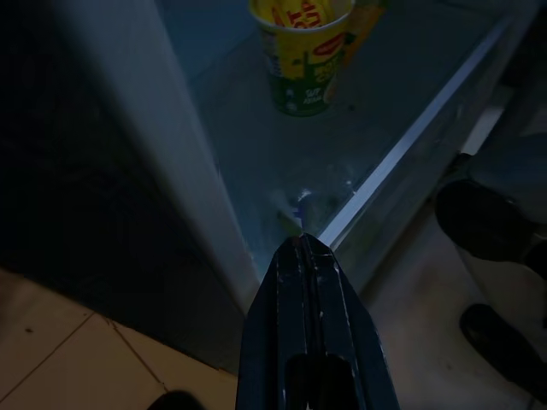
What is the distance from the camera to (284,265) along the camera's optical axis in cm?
8.7

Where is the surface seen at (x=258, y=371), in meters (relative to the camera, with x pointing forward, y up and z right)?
(0.064, -0.031, -0.003)

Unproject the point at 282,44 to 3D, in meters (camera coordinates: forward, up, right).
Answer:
(0.214, 0.102, 0.006)

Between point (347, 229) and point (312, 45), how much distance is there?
11.9 cm

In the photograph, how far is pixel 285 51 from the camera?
219 millimetres

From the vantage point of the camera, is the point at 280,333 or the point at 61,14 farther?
the point at 280,333

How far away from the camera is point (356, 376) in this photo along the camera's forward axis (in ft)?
0.201

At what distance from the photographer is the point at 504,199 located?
0.234 m

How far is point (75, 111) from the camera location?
0.051 metres

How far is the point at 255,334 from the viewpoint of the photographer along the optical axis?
0.232 ft

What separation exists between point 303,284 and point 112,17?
2.50 inches

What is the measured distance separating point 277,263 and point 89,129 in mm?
53

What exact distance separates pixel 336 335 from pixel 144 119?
5.5 cm

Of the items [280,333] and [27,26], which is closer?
[27,26]

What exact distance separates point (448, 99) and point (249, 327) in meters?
0.247

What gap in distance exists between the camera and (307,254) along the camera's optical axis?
9.1 cm

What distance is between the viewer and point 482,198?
0.808 ft

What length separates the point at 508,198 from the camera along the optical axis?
233 millimetres

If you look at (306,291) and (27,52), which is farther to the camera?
(306,291)

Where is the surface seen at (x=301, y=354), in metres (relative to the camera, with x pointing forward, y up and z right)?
(0.064, -0.028, 0.005)
